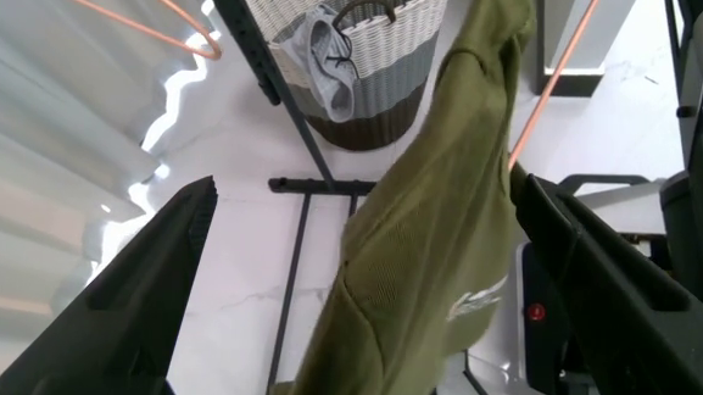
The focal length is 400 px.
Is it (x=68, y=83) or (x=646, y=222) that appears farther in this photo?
(x=68, y=83)

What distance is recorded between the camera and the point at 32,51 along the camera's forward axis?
2.969 feet

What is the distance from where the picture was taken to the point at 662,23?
45.67 inches

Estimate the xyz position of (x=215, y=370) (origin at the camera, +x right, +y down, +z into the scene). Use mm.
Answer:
(-364, 462, 1035)

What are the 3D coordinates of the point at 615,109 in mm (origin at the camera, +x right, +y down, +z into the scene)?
(718, -240, 1094)

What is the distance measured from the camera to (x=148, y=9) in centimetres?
124.1

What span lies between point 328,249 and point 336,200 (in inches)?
5.82

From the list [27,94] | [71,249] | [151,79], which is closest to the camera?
[27,94]

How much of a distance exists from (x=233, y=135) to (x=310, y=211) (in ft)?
1.336

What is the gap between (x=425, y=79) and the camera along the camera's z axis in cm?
109.9

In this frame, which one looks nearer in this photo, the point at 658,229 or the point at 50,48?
the point at 658,229

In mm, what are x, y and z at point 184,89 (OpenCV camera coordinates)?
(-625, -404, 1455)

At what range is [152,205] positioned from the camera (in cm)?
128.1

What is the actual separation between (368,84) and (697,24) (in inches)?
26.02

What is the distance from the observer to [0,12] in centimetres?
83.8

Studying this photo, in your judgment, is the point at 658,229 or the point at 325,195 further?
the point at 325,195

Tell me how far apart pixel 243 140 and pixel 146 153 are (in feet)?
1.028

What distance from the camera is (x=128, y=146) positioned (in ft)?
3.896

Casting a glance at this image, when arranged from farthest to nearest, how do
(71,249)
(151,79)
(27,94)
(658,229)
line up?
(151,79), (71,249), (27,94), (658,229)

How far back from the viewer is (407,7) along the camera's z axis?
0.811 meters

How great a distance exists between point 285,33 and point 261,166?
415 mm

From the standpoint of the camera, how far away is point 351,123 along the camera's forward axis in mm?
1063

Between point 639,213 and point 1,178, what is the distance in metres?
1.401
